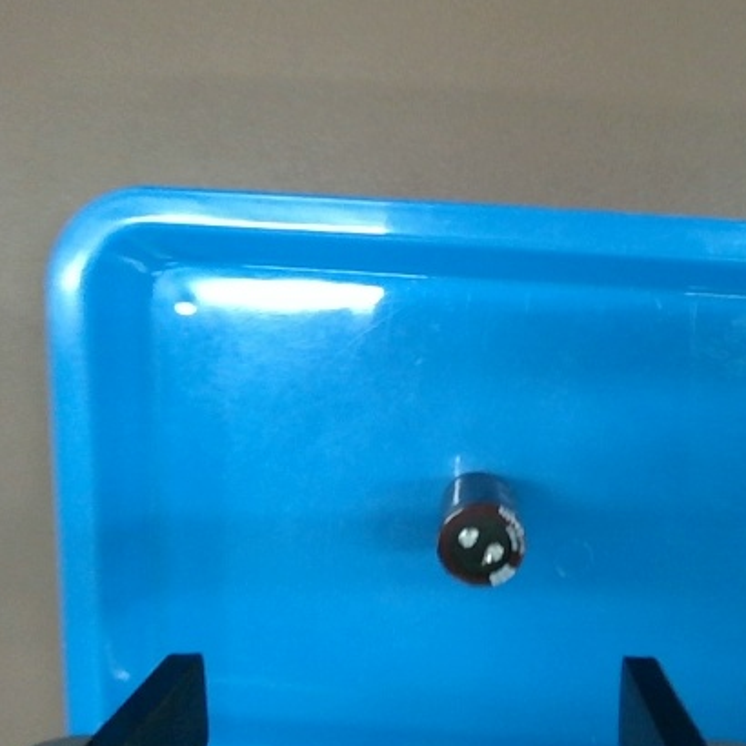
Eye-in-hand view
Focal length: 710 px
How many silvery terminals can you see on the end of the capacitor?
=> There are two silvery terminals.
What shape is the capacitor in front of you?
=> It is a cylinder.
Am I, at my fingertips, closer than 30 cm to the tray at [506, 213]?
=> Yes
Follow the gripper's pointing line: does it get within 1 cm of the capacitor at [484, 528]?
=> No
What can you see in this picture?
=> I see a blue tray on a brownish surface with a small dark capacitor standing in it, and the dark tips of my gripper at the bottom edge.
